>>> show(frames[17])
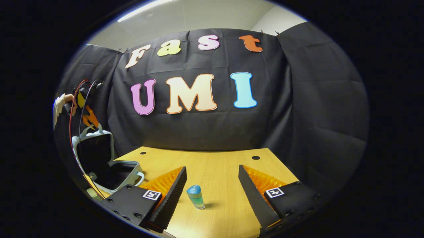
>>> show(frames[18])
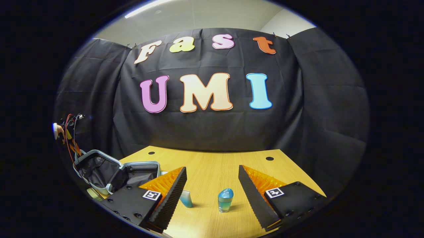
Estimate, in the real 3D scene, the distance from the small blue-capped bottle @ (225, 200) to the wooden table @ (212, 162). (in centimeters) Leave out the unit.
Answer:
40.6
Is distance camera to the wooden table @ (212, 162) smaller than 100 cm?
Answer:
Yep
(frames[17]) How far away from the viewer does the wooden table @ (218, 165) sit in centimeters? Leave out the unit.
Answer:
56.0
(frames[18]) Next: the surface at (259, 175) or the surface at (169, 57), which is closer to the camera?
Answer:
surface at (259, 175)
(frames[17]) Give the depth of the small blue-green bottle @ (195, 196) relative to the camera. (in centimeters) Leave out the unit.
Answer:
21.9
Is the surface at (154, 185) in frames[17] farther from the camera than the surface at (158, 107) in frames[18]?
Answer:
Nope
